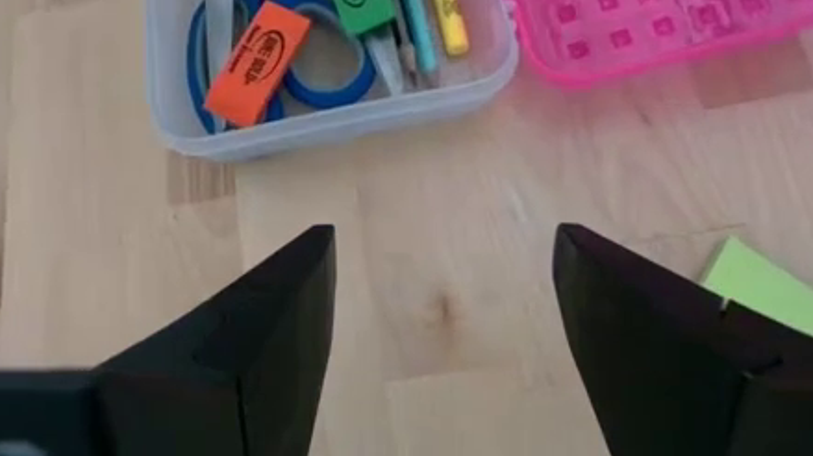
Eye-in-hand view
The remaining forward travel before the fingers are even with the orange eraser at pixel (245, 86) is 0.12 meters.
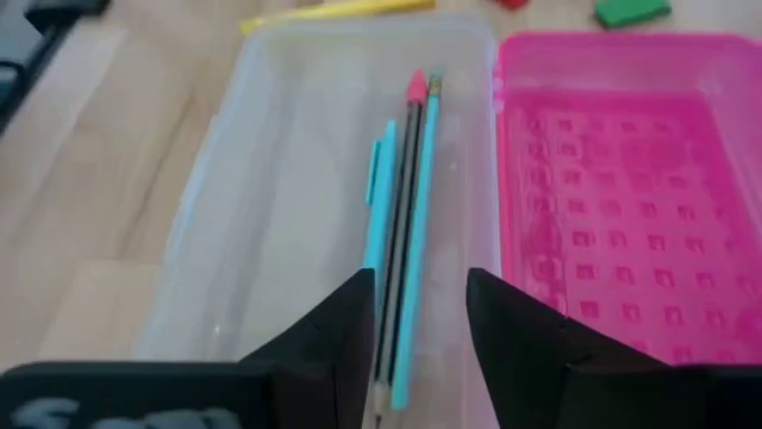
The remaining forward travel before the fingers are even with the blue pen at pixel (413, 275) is 0.05 meters.
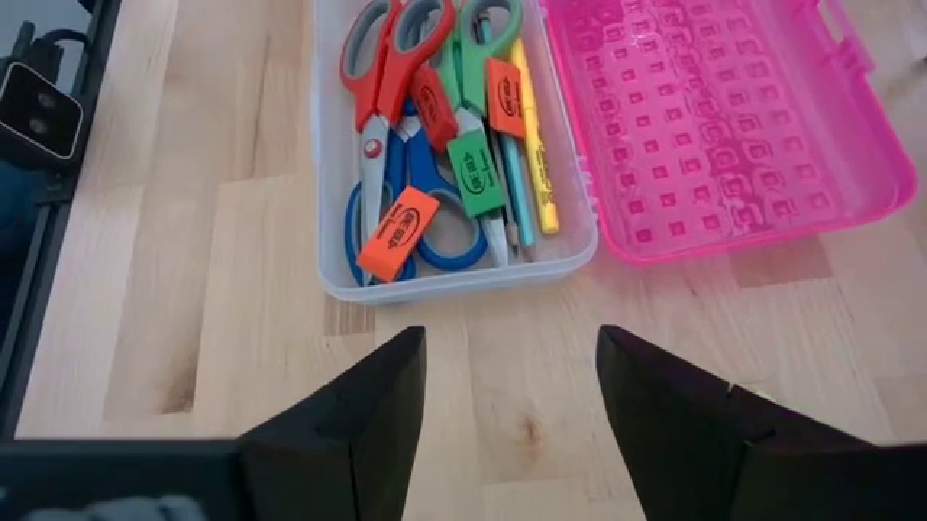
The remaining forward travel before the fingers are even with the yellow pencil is 0.17 meters.
